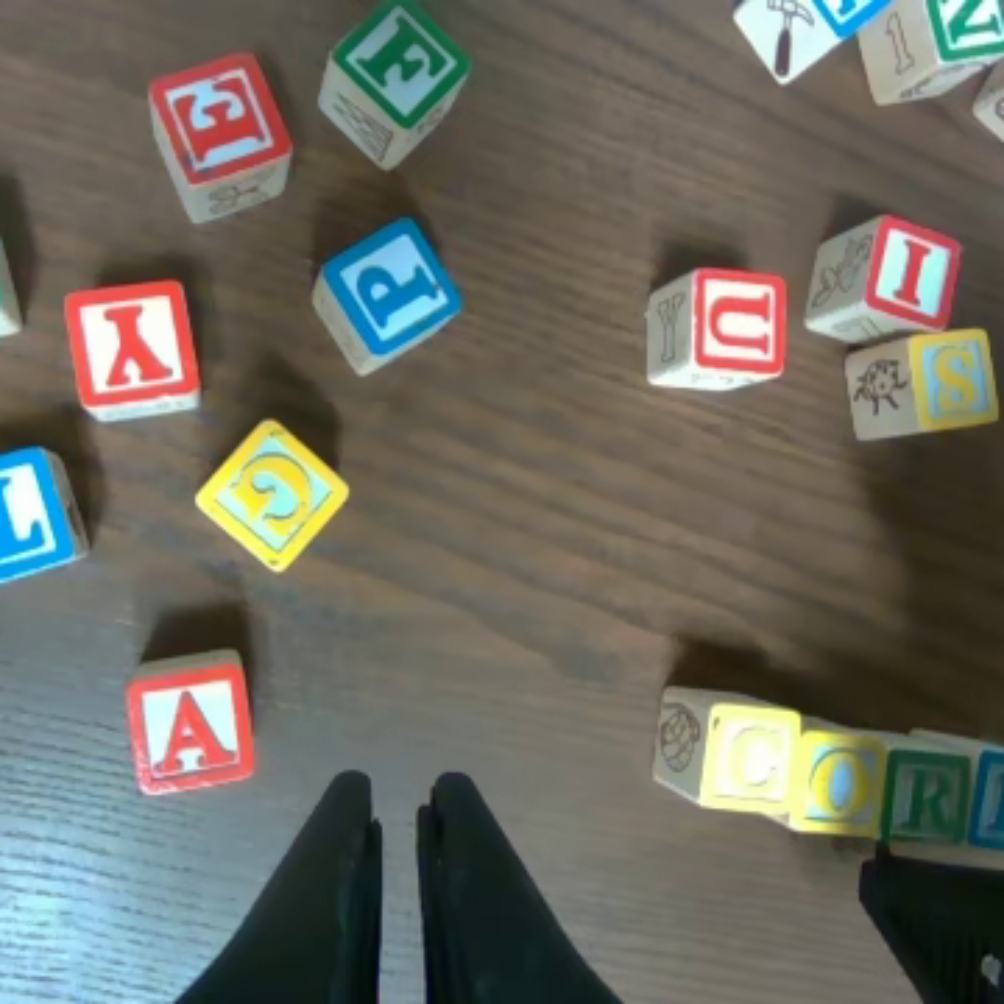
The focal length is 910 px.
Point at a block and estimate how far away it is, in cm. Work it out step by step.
Pixel: (216, 121)
Opposite edges: (165, 158), (277, 113)
Size in pixels = sqrt((277 - 165)^2 + (158 - 113)^2) = 121 px
True size ≈ 3.2 cm
Depth = focal length * true size / size in pixels = 910 * 3.2 / 121 = 24.1 cm
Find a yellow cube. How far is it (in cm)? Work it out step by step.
Pixel: (271, 497)
Opposite edges: (231, 458), (317, 534)
Size in pixels = sqrt((317 - 231)^2 + (534 - 458)^2) = 115 px
True size ≈ 3.0 cm
Depth = focal length * true size / size in pixels = 910 * 3.0 / 115 = 23.7 cm
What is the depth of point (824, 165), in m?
0.31
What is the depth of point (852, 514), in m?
0.31
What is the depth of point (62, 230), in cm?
25.9
